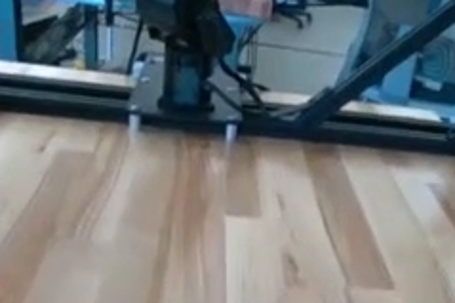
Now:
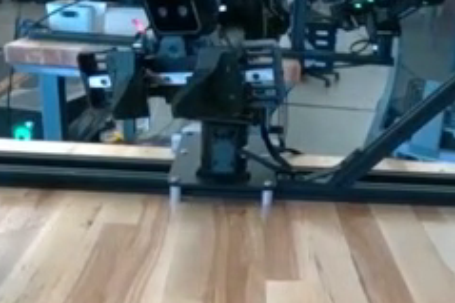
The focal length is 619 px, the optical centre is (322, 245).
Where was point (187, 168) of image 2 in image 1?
[148, 97]
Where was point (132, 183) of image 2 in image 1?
[89, 110]
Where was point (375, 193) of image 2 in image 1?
[343, 134]
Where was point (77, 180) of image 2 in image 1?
[29, 102]
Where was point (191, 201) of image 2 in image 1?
[151, 131]
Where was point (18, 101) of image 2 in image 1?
out of view
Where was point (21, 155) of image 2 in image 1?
out of view
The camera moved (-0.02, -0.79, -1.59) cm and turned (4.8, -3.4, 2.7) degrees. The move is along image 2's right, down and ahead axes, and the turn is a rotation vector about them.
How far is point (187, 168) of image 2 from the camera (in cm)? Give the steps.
In image 1: (148, 97)
Lens distortion: small
Without the rotation = (148, 97) rotated by (-4.8, 3.4, -2.7) degrees = (184, 160)
Disparity in y = 160 − 168 = -8 px, too small to triangulate
Depth ≈ 75.7 cm
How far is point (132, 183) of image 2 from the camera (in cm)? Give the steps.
In image 1: (89, 110)
Lens distortion: small
Without the rotation = (89, 110) rotated by (-4.8, 3.4, -2.7) degrees = (128, 175)
Disparity in y = 175 − 183 = -8 px, too small to triangulate
Depth ≈ 73.5 cm
